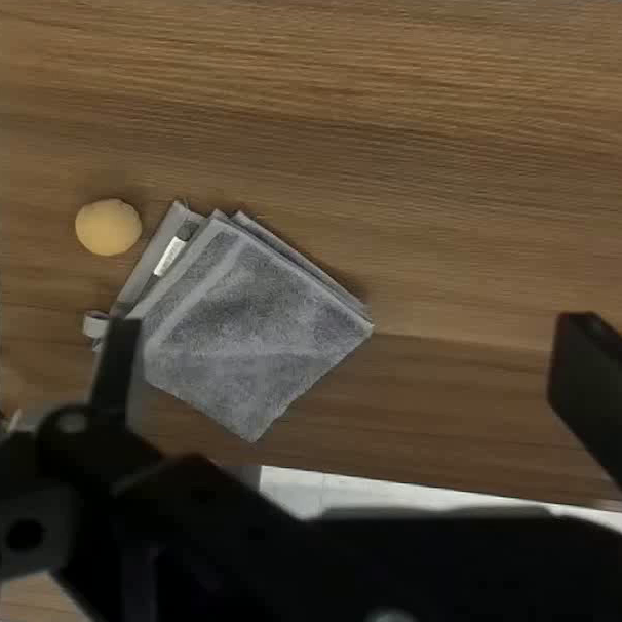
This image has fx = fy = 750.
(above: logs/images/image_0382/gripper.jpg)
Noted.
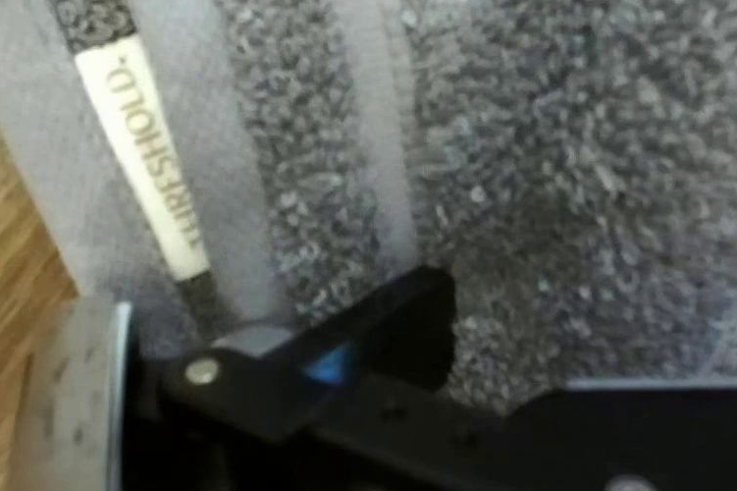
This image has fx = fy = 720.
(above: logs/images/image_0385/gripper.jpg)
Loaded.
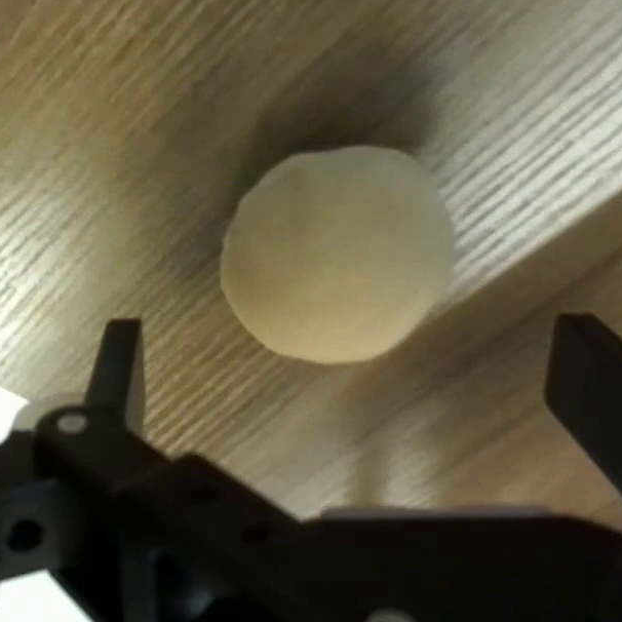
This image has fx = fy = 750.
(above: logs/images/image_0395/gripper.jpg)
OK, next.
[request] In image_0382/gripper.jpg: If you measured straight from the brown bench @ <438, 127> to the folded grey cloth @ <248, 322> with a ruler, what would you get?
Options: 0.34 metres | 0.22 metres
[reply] 0.22 metres
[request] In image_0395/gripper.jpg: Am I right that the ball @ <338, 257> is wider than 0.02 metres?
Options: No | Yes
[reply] Yes
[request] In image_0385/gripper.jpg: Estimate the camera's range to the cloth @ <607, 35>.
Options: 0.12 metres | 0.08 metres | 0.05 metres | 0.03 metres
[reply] 0.12 metres
